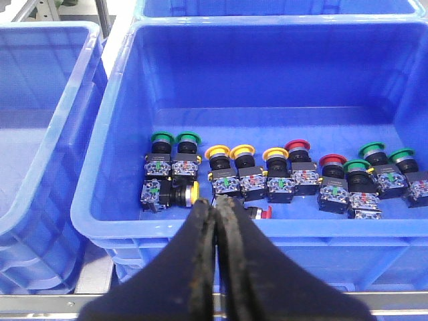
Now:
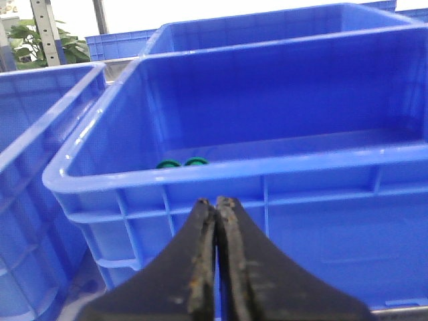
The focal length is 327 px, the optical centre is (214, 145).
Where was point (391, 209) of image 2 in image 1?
[338, 248]
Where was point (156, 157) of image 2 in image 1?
[150, 121]
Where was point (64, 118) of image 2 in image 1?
[71, 117]
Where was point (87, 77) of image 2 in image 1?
[84, 52]
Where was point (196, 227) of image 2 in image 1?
on the gripper
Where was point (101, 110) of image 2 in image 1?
[108, 121]
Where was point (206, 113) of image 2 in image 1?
[200, 80]
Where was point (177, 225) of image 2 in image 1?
hidden
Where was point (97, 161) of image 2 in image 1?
[108, 175]
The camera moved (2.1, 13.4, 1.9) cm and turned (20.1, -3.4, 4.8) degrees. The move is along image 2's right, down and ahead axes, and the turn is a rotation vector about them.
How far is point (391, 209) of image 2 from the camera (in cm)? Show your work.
Match in image 1: (338, 248)
Lens distortion: small
Without the rotation = (338, 248) rotated by (-20.1, 3.4, -4.8) degrees = (404, 387)
Disparity in y = 387 - 209 = 178 px
Pixels from centre = 387 - 145 = 242 px
Depth = (focal length * move down - pixels from centre * move ahead) / disparity = (327 * 13.4 - 242 * 1.9) / 178 = (4381.8 - 459.8) / 178 = 3922 / 178 = 22.0 cm
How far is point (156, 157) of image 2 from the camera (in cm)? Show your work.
Match in image 1: (150, 121)
Lens distortion: small
Without the rotation = (150, 121) rotated by (-20.1, 3.4, -4.8) degrees = (171, 243)
Disparity in y = 243 - 157 = 86 px
Pixels from centre = 243 - 145 = 98 px
Depth = (focal length * move down - pixels from centre * move ahead) / disparity = (327 * 13.4 - 98 * 1.9) / 86 = (4381.8 - 186.2) / 86 = 4195.6 / 86 = 48.8 cm
